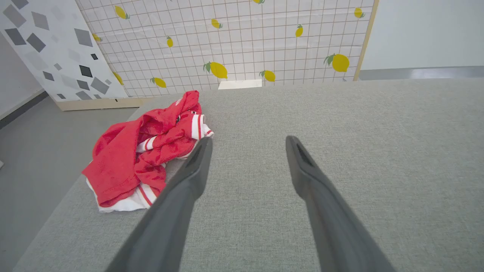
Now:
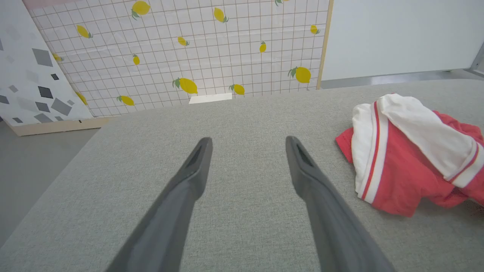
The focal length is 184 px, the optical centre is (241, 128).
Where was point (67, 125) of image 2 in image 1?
[104, 103]
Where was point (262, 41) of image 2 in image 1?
[299, 25]
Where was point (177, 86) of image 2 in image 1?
[208, 70]
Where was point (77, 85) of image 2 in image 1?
[114, 66]
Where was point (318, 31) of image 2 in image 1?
[363, 14]
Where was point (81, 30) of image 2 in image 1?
[119, 10]
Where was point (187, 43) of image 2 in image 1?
[221, 25]
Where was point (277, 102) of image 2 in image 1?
[317, 92]
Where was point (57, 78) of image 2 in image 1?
[96, 57]
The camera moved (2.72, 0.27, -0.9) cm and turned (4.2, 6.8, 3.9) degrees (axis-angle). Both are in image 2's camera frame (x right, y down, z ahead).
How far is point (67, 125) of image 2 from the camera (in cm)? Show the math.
Match in image 1: (104, 103)
Lens distortion: too large to triangulate
Depth by eye: about 107.6 cm
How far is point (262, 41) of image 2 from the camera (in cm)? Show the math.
Match in image 1: (299, 25)
Lens distortion: small
Corrected for the turn = (299, 25) rotated by (-4.2, -6.8, -3.9) degrees = (268, 42)
Shift in x = 268 - 262 = 6 px, too small to triangulate
Depth by eye: about 85.2 cm
